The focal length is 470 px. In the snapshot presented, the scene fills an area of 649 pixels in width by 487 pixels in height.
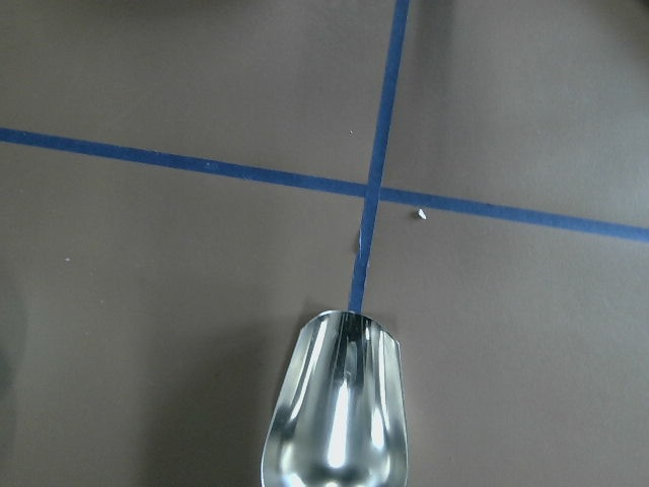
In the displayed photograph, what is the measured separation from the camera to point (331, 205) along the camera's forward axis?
0.345 m

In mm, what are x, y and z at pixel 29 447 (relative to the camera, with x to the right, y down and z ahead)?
(-219, 152, 345)

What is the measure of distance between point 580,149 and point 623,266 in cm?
9.2

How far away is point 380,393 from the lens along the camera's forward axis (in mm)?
328

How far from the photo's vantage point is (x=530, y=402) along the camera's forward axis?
0.347 m

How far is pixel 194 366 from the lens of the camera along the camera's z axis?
0.345m

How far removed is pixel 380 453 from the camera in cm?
32.4

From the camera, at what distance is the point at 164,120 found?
0.344 m

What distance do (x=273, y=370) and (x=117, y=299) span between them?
0.126 meters

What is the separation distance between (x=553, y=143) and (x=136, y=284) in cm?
32.4

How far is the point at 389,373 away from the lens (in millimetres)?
331

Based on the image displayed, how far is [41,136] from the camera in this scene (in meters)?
0.343

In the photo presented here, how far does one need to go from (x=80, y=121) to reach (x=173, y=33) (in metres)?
0.094

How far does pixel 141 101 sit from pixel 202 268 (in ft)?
0.426

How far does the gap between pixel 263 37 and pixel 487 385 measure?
0.999 ft

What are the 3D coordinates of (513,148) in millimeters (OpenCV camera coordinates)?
(138, -69, 345)

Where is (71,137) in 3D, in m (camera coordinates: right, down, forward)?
(-0.186, -0.077, 0.343)

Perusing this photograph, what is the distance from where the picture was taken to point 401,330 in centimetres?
34.6
